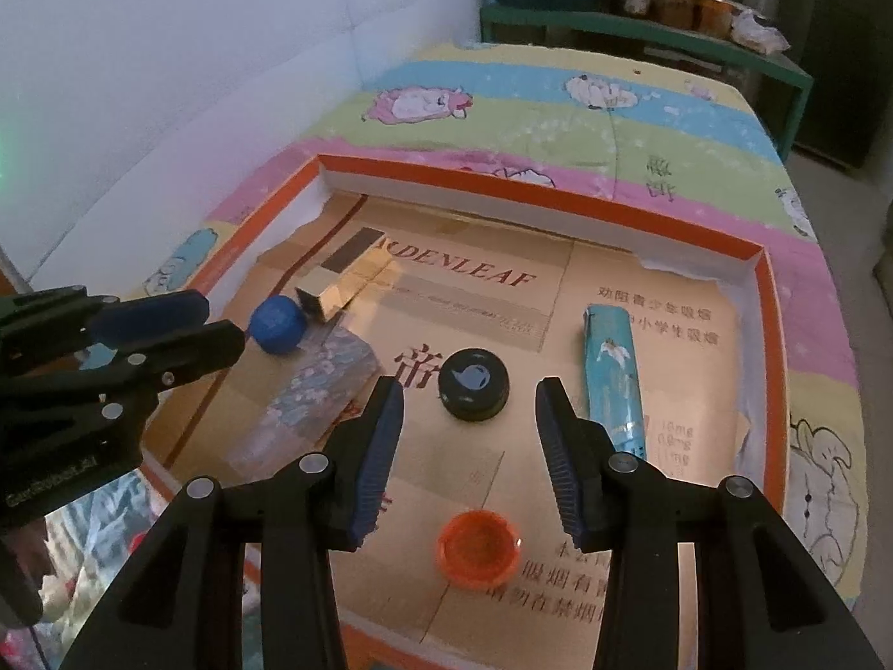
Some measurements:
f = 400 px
Question: Tell me whether the orange cap at pixel <477, 547> needs to go down or up in the image to reach the black bottle cap at pixel <474, 376>.
Answer: up

Question: Is the width of the black bottle cap at pixel <474, 376> too great for fingers that open to 4 cm? Answer yes or no.
Answer: no

